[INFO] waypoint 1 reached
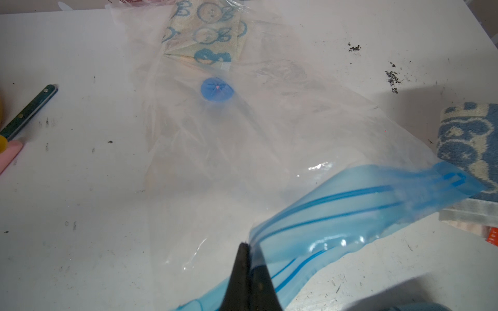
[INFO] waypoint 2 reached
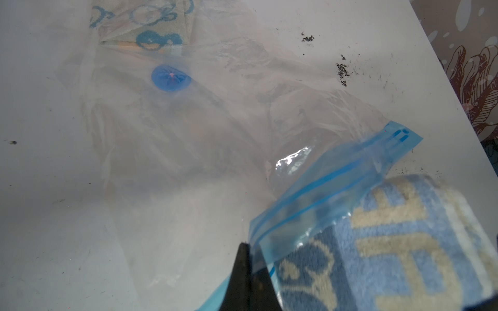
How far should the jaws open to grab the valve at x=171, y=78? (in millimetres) About 38 mm, judging by the image.
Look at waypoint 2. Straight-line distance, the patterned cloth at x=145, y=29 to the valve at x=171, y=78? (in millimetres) I get 90 mm.
